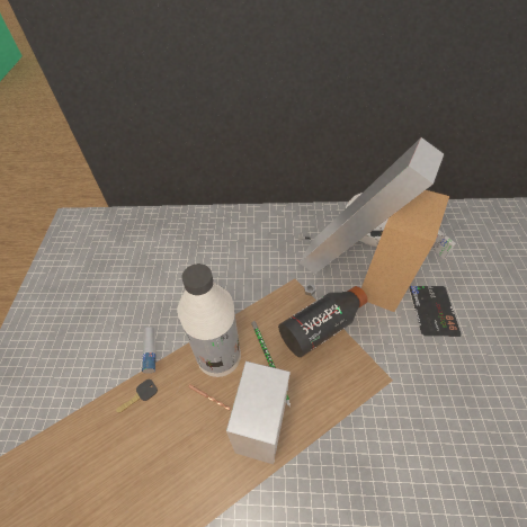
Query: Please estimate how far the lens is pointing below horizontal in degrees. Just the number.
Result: 52
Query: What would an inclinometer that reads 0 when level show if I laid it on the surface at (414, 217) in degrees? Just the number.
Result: 0
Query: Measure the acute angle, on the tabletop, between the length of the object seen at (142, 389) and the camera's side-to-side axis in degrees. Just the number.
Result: 40
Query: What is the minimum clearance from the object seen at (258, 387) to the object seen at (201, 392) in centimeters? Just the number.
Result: 2
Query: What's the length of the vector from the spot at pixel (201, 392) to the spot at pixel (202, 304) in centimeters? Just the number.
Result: 17
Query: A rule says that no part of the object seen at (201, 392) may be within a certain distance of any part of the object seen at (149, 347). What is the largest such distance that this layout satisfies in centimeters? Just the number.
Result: 5
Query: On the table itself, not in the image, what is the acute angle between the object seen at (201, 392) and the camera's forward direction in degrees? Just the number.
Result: 62
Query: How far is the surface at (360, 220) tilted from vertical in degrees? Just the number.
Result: 0
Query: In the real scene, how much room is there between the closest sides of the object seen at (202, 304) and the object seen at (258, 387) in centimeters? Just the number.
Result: 4
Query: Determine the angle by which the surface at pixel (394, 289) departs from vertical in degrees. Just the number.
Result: 0
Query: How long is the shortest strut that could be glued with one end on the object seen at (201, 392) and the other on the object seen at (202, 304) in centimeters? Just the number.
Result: 2
